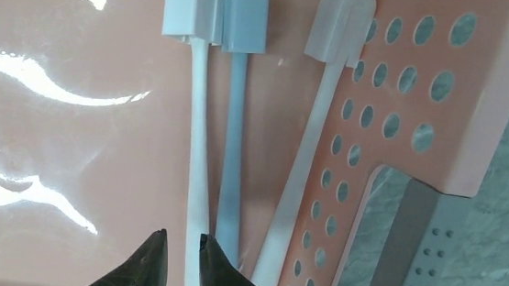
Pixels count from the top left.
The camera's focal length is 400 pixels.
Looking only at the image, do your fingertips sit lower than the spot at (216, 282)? No.
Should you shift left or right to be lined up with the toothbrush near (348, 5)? I'm going with right.
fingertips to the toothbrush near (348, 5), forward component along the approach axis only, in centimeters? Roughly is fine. 6 cm along the approach axis.
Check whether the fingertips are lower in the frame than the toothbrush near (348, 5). Yes.
